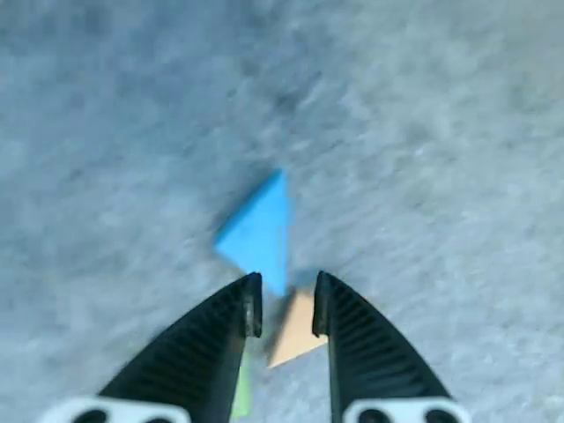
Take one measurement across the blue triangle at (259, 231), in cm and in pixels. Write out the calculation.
True size ≈ 2.3 cm
Edge pixels: (220, 230), (286, 232)
Apparent size = √((286 − 220)² + (232 − 230)²) = 66 px
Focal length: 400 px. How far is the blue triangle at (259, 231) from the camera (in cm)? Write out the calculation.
Distance = focal length × true size ÷ apparent size = 400 × 2.3 ÷ 66 = 13.9 cm
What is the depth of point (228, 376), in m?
0.09
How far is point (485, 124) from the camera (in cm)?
15.8
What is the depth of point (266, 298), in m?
0.16
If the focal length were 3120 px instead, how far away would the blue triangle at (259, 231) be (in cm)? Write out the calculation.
Distance = focal length × true size ÷ apparent size = 3120 × 2.3 ÷ 66 = 108.7 cm
